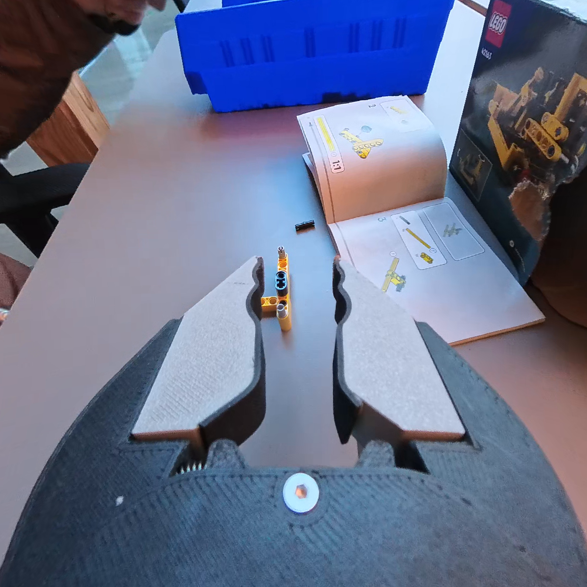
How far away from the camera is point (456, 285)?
0.636 feet

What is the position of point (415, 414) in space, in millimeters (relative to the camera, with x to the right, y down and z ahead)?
(27, 27, 67)

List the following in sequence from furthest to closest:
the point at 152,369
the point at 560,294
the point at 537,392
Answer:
the point at 560,294 > the point at 537,392 > the point at 152,369

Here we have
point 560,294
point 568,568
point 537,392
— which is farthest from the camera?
point 560,294

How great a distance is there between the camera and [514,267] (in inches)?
7.83

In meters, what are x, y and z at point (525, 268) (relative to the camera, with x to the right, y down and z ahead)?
(0.145, -0.016, 0.182)

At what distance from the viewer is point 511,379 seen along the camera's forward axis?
160 mm

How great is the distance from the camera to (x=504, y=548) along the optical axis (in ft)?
0.14

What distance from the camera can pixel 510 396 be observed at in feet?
0.51

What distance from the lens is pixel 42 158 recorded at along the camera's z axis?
0.97m

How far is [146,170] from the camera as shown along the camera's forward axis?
333 millimetres

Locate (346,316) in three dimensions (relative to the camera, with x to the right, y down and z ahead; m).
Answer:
(0.018, 0.007, 0.099)

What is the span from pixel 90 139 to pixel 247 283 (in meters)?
1.14

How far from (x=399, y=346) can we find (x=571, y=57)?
163 mm

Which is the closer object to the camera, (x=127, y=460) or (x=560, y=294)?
(x=127, y=460)

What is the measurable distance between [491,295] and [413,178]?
10.7 centimetres

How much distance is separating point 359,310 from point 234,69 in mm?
367

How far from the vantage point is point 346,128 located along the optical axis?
24.9cm

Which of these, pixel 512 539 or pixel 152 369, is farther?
pixel 152 369

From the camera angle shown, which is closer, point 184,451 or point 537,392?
point 184,451

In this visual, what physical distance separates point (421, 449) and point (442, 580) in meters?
0.02

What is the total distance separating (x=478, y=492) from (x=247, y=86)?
0.42m

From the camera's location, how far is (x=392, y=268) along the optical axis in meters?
0.21
